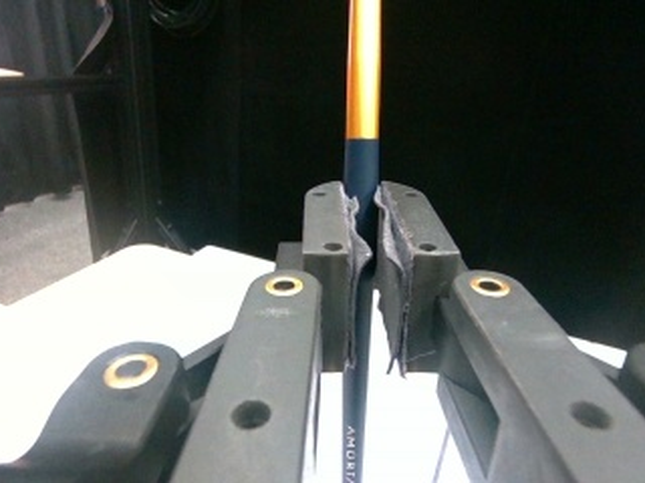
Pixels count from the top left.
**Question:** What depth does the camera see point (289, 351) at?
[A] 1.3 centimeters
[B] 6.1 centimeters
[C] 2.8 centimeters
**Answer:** [B] 6.1 centimeters

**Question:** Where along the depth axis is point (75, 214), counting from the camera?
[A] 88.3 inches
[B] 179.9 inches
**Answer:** [A] 88.3 inches

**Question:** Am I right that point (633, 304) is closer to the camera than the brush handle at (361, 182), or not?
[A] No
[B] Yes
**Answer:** [A] No

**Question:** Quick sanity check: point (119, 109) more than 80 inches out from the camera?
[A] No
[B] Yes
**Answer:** [A] No

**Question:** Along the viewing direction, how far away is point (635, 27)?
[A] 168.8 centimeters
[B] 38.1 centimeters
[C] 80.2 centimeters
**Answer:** [C] 80.2 centimeters

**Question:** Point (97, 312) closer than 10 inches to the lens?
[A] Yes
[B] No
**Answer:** [B] No

